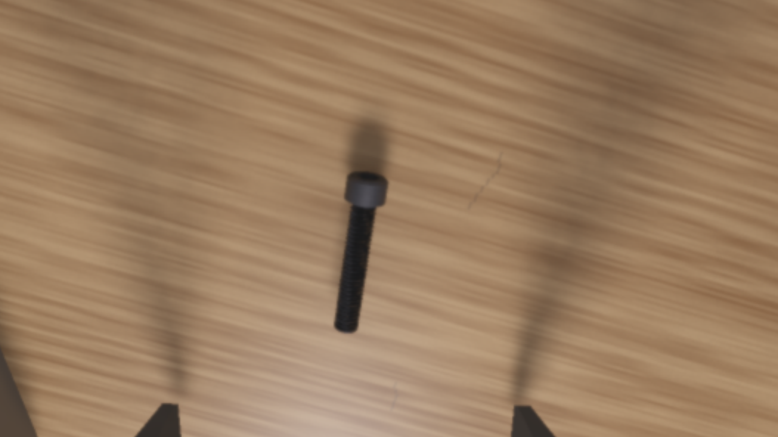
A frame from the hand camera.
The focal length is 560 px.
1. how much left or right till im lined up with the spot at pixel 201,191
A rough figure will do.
1 inch left.
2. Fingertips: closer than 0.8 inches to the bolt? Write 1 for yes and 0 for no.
0
